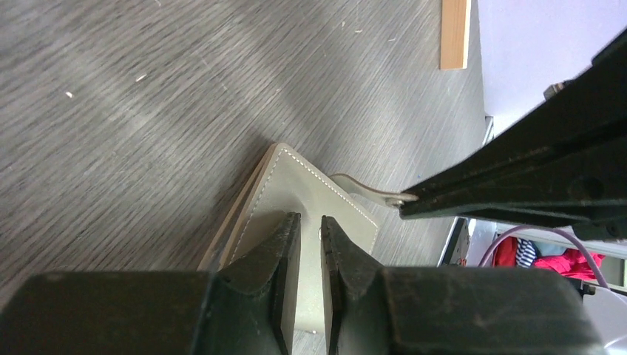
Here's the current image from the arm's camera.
3D distance between the wood strip at 453,33 and point 310,334 = 30 cm
point 49,73 ↔ point 608,169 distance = 17 cm
point 247,278 depth estimate = 7 cm
point 231,151-the wood strip at 453,33 closer to camera = Point 231,151
point 425,112 z-depth = 31 cm
point 56,31 → point 231,151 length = 7 cm
sensor-to-point 56,31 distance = 9 cm
point 310,334 camera depth = 20 cm
